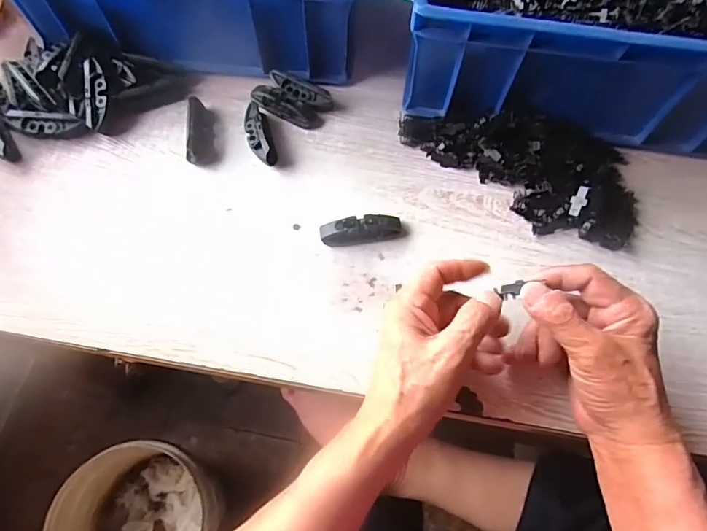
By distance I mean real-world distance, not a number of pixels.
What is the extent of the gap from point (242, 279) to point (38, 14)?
12.73 inches

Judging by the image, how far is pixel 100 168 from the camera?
44.8cm

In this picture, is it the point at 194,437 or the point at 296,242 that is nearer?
the point at 296,242

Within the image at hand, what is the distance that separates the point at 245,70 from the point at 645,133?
0.407 metres

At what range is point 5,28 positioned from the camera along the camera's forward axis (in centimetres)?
52.8

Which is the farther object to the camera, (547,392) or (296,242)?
(296,242)

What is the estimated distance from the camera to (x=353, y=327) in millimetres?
400

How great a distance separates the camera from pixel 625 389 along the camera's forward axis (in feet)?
0.987

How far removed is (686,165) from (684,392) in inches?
9.32

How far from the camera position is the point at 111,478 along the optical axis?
94.7 centimetres

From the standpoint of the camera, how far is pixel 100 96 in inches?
17.89

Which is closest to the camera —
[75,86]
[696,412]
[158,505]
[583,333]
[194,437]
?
[583,333]

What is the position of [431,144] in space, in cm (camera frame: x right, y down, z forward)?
(7.7, -11.9, 46.5)

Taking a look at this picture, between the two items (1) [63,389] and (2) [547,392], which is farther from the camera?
(1) [63,389]

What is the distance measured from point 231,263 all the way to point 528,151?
295mm

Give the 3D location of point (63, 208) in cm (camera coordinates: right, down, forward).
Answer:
(-26.0, -5.1, 42.3)

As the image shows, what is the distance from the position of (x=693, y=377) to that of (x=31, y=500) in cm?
126.2

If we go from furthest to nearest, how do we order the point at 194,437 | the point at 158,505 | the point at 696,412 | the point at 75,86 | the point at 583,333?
the point at 194,437, the point at 158,505, the point at 75,86, the point at 696,412, the point at 583,333

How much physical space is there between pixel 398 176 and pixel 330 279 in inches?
4.96

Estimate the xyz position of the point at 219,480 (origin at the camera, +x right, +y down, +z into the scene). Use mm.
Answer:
(-310, 498, 1094)

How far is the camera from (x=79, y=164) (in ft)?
1.473

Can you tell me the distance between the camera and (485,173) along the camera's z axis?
0.456m

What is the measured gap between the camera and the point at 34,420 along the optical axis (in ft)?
3.442
